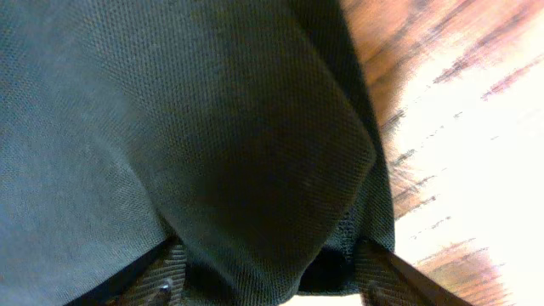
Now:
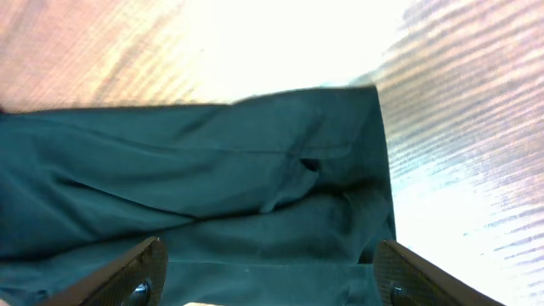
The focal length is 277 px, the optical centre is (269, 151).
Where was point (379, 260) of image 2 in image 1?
on the gripper
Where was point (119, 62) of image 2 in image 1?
out of view
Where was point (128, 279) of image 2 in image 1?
on the gripper
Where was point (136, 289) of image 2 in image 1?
on the gripper
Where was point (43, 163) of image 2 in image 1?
out of view
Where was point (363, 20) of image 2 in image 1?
out of view
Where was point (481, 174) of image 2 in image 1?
out of view
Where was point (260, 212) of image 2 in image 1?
out of view
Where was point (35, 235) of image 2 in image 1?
out of view
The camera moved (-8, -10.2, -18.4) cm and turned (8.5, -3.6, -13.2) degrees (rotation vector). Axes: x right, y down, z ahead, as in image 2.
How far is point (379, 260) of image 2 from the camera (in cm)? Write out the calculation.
Same point in image 1: it moves with the camera, so can't triangulate
Depth ≈ 9.1 cm
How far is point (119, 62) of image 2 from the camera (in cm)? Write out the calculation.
Same point in image 1: out of view, so can't triangulate
Depth ≈ 26.3 cm
